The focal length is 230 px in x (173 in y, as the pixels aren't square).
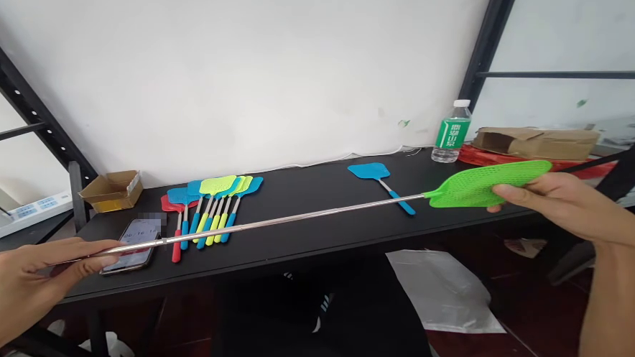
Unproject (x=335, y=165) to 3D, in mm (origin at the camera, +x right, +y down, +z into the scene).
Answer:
(56, -62, 789)

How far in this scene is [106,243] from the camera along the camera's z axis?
0.705 ft

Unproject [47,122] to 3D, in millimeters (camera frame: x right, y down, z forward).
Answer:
(-646, -175, 433)

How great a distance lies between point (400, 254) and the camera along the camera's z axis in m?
1.298

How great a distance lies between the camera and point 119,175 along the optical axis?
1.970ft

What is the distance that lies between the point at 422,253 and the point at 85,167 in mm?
1458

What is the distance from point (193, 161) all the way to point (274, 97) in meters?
0.350

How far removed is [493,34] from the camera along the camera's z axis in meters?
0.626

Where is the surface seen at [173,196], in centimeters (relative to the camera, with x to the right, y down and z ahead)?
(-39.0, 6.7, 57.2)

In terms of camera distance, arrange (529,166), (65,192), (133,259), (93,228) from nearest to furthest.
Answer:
(529,166) < (133,259) < (93,228) < (65,192)

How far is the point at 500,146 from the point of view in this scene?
2.596ft

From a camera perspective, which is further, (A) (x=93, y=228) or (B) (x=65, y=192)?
(B) (x=65, y=192)

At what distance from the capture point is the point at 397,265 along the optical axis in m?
1.252

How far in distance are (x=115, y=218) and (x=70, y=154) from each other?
0.267m

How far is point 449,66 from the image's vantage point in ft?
2.265

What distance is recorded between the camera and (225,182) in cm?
62.8

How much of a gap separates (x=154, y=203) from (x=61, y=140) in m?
0.321

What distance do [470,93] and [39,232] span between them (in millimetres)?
1275

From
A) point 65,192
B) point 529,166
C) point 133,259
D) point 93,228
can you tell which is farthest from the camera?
point 65,192

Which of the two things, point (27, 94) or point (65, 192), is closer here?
point (27, 94)

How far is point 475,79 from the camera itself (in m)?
0.716

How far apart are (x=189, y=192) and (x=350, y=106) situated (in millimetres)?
572
